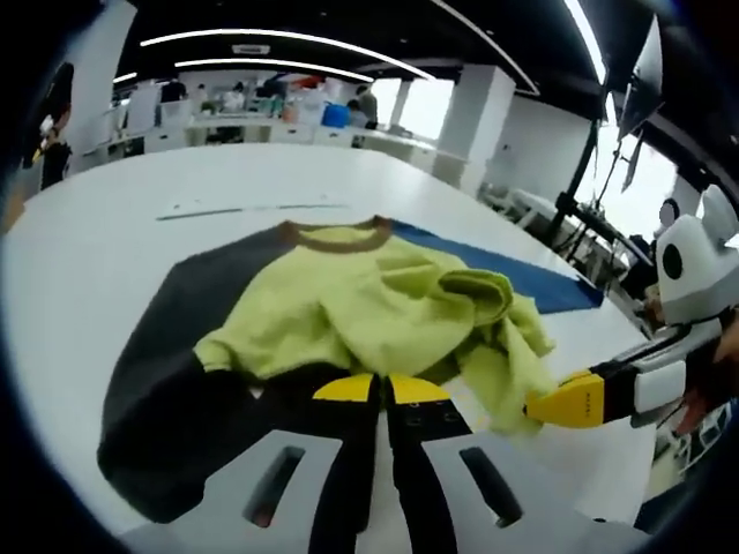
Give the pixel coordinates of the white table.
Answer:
(92, 254)

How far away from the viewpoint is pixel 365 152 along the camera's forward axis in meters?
0.857

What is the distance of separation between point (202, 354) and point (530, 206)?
214.8 centimetres

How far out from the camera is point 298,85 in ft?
14.072

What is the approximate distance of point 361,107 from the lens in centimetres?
304.7

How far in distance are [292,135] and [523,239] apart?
2038 mm

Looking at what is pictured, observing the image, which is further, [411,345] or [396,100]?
[396,100]

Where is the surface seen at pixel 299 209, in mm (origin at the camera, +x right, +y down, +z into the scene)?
(-111, -88, 318)

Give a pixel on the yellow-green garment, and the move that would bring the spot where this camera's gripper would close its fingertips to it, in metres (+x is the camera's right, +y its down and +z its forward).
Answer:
(370, 306), offset (-0.004, -0.030, 0.026)

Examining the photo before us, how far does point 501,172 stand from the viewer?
377.0 cm

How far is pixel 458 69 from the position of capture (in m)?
3.222

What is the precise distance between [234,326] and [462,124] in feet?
13.766

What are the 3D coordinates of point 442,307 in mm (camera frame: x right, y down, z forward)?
(42, 23, 161)

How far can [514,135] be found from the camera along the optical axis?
341.4 cm

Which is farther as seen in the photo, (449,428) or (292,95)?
(292,95)

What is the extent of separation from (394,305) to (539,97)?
5048mm

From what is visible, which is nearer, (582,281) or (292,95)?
(582,281)

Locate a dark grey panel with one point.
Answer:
(173, 358)

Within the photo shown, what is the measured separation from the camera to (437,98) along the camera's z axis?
397.8 cm

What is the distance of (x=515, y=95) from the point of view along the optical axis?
3153mm
